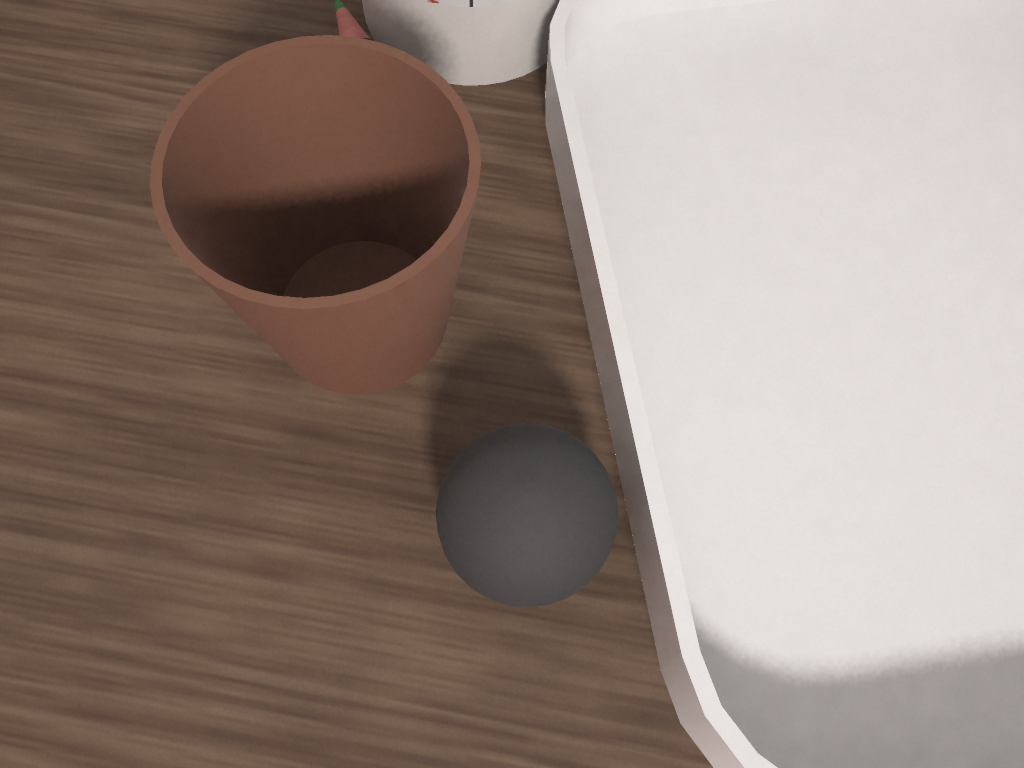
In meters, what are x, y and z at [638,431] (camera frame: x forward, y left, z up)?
(0.272, -0.036, -0.014)

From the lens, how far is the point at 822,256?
0.333m

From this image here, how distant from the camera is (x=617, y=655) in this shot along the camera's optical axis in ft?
0.924

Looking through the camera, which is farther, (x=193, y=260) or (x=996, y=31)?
(x=996, y=31)

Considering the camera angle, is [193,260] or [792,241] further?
[792,241]

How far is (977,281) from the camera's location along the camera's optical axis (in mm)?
330

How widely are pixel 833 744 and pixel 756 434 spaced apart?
0.095 meters

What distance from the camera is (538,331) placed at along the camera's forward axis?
1.060 ft

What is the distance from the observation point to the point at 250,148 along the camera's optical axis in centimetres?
27.8

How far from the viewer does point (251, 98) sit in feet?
0.877

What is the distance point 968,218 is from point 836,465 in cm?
11.1

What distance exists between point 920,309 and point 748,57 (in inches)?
4.73

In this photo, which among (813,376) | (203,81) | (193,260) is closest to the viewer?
(193,260)

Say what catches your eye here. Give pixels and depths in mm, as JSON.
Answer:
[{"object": "cup", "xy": [324, 202], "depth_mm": 312}]

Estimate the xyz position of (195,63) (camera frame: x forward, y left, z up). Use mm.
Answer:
(366, 123, 124)

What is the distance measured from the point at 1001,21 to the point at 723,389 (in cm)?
20.3

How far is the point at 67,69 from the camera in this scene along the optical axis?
364 mm

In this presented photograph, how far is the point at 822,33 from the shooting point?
37.2 cm
